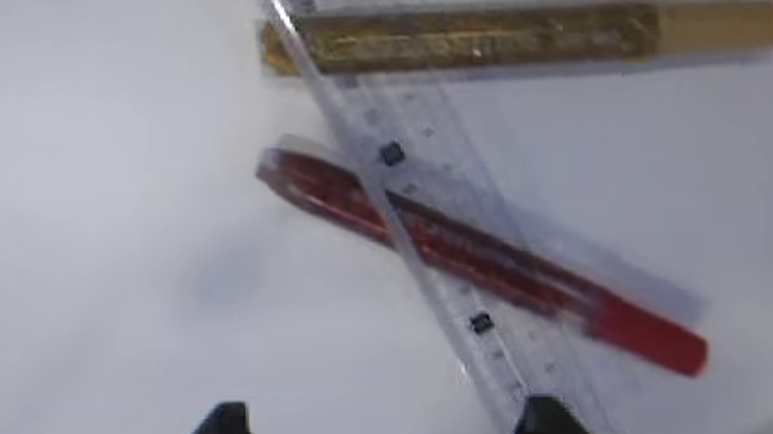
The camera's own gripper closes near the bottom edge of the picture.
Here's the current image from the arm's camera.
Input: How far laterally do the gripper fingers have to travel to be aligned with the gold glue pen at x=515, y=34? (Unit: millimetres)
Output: 36 mm to the right, roughly.
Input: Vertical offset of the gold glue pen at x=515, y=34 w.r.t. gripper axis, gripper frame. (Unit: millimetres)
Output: Offset is 25 mm up.
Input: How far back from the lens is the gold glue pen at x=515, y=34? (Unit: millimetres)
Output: The depth is 227 mm.
